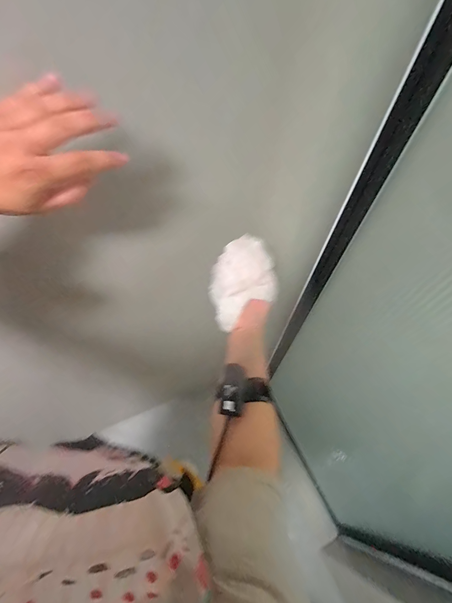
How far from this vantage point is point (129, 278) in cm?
61.7

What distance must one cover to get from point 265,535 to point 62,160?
0.41 meters

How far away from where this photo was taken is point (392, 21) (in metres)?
0.34

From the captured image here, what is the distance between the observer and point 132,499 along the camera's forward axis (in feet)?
0.79

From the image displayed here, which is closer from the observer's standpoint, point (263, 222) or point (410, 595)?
point (263, 222)

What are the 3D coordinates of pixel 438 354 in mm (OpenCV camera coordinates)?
(977, 243, 1264)

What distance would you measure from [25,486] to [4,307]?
37.8 centimetres

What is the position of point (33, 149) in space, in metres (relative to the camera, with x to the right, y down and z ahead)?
(-0.176, -0.139, 0.252)

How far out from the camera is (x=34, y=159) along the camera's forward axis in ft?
0.83

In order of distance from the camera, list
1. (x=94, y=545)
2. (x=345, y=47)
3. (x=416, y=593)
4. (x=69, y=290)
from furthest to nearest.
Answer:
1. (x=416, y=593)
2. (x=69, y=290)
3. (x=345, y=47)
4. (x=94, y=545)

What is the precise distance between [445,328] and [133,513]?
1.52 metres

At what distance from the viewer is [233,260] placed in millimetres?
535

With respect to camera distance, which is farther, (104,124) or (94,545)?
(104,124)

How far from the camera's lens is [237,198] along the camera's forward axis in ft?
1.83

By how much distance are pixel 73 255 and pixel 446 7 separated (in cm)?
63.2

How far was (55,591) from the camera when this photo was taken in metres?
0.16

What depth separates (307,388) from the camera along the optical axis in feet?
5.06

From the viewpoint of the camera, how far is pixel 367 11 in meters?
0.33

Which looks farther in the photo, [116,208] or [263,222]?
[263,222]

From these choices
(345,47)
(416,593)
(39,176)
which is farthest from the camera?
(416,593)

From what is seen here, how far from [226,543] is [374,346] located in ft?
4.47

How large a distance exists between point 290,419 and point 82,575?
1518 millimetres

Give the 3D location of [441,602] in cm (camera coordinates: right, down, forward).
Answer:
(53.4, 74.5, 68.1)
